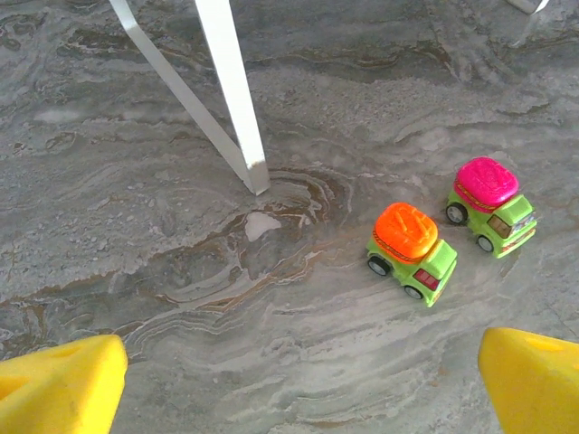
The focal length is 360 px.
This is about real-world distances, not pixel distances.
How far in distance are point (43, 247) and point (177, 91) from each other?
14.1cm

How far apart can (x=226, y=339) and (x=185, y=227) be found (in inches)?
2.89

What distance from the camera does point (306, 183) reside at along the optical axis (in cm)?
23.1

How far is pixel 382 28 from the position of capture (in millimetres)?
294

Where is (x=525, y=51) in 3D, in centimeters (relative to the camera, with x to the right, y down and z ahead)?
(18.3, -13.1, 27.8)

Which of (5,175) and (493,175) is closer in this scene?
(493,175)

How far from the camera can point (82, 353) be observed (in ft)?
0.256

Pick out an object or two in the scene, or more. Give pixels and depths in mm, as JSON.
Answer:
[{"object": "orange-topped car", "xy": [412, 251], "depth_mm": 173}, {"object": "magenta-topped car", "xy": [490, 202], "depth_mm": 188}]

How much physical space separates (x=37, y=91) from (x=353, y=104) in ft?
0.801

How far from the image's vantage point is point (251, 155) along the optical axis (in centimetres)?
18.9

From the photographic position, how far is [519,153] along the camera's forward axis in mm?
237

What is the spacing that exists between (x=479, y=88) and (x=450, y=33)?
6.1 cm

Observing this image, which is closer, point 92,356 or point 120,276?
point 92,356

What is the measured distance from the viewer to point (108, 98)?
26.8 centimetres

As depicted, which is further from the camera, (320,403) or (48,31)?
(48,31)

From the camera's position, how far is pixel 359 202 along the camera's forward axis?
0.224 metres

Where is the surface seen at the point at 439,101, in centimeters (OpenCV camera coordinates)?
(10.6, -8.5, 25.8)

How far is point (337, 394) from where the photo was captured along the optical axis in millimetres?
177
